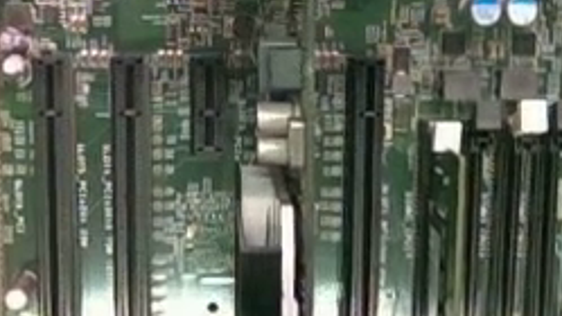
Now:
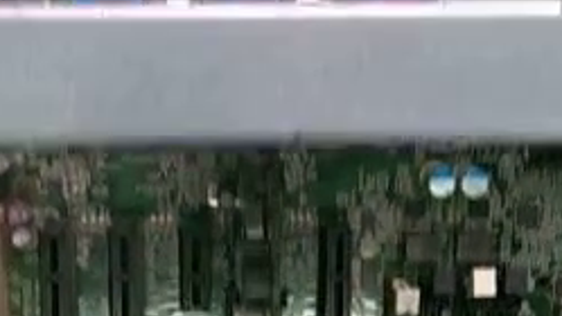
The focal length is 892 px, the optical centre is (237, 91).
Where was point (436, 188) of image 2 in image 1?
[479, 15]
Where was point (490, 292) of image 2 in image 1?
[540, 127]
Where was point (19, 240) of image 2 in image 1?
[11, 67]
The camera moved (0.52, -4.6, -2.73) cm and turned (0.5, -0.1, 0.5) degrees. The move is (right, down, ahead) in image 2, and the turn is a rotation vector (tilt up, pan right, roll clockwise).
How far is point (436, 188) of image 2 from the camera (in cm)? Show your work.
In image 1: (479, 15)
Lens distortion: small
Without the rotation = (479, 15) rotated by (-0.5, 0.1, -0.5) degrees = (480, 21)
Parallax in y = 21 - 188 = -167 px
Pixels from centre = 21 - 91 = -70 px
Depth = (focal length · move down - pixels from centre · move ahead) / parallax = (892 · (-4.6) - (-70) · (-2.73)) / (-167) = (-4103.2 - 191.1) / (-167) = -4294.3 / (-167) = 25.7 cm
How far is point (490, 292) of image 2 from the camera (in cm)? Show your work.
In image 1: (540, 127)
Lens distortion: small
Without the rotation = (540, 127) rotated by (-0.5, 0.1, -0.5) degrees = (542, 132)
Parallax in y = 132 - 292 = -160 px
Pixels from centre = 132 - 91 = 41 px
Depth = (focal length · move down - pixels from centre · move ahead) / parallax = (892 · (-4.6) - 41 · (-2.73)) / (-160) = (-4103.2 - (-111.93)) / (-160) = -3991.27 / (-160) = 24.9 cm
